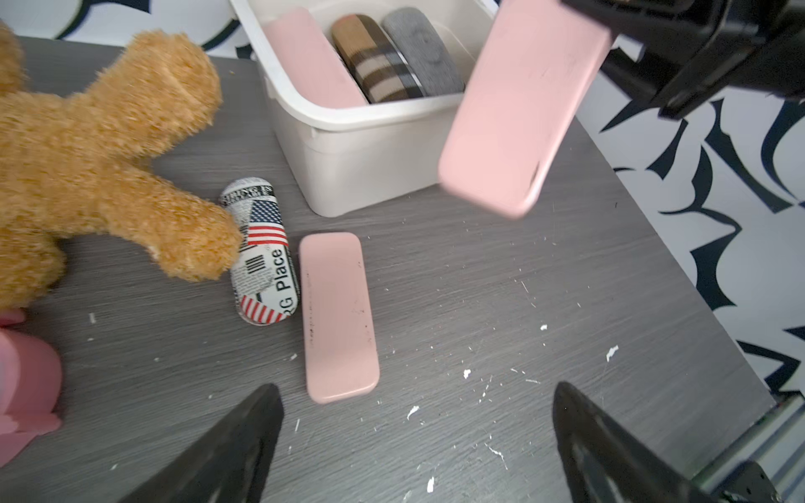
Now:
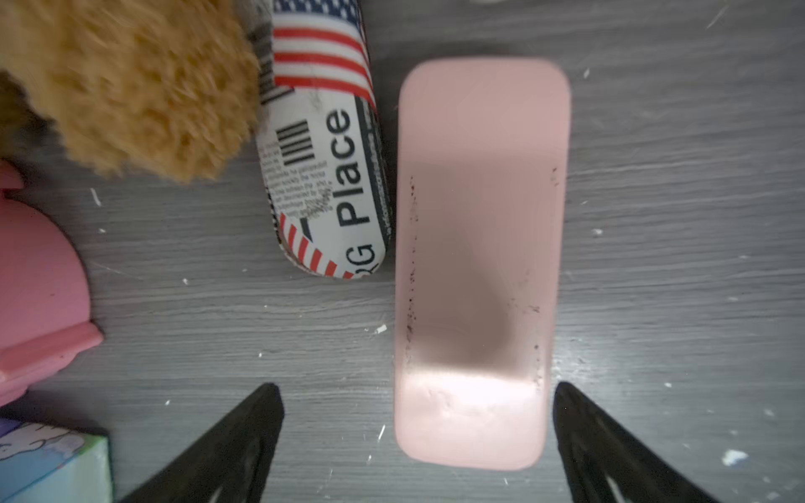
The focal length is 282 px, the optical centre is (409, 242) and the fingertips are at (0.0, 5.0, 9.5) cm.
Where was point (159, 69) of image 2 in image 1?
[221, 236]
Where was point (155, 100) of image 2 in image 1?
[216, 245]
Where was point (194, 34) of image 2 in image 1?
[231, 227]
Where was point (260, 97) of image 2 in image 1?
[239, 249]
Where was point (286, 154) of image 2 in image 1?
[249, 269]
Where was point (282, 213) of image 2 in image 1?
[244, 295]
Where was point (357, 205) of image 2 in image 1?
[285, 281]
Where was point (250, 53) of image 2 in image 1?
[240, 233]
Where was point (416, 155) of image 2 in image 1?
[308, 263]
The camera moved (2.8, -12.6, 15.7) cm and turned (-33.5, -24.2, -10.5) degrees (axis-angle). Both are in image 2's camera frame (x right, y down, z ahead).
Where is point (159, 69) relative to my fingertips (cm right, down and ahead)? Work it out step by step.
In image 1: (221, 236)
Lens distortion: small
Corrected for the turn = (221, 236) rotated by (33.5, 24.2, 10.5) degrees = (361, 36)
Disparity in x = 361 - 159 = 202 px
Pixels from centre = 361 - 409 = -48 px
Depth = (focal length * move right - pixels from centre * move ahead) / disparity = (282 * 2.8 - (-48) * 15.7) / 202 = (789.6 - (-753.6)) / 202 = 1543.2 / 202 = 7.6 cm
Right of the camera ≈ -6.8 cm
Down from the camera ≈ -4.4 cm
Offset = (right, down, depth) - fingertips = (-6.8, -4.4, 7.6) - (0.0, 5.0, 9.5) = (-6.8, -9.4, -1.9) cm
Between the fingers? no
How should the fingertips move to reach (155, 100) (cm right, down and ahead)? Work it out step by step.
In image 1: (216, 245)
Lens distortion: small
Corrected for the turn = (216, 245) rotated by (33.5, 24.2, 10.5) degrees = (357, 47)
Disparity in x = 357 - 155 = 202 px
Pixels from centre = 357 - 409 = -52 px
Depth = (focal length * move right - pixels from centre * move ahead) / disparity = (282 * 2.8 - (-52) * 15.7) / 202 = (789.6 - (-816.4)) / 202 = 1606 / 202 = 8.0 cm
Right of the camera ≈ -7.2 cm
Down from the camera ≈ -3.8 cm
Offset = (right, down, depth) - fingertips = (-7.2, -3.8, 8.0) - (0.0, 5.0, 9.5) = (-7.2, -8.8, -1.5) cm
Between the fingers? no
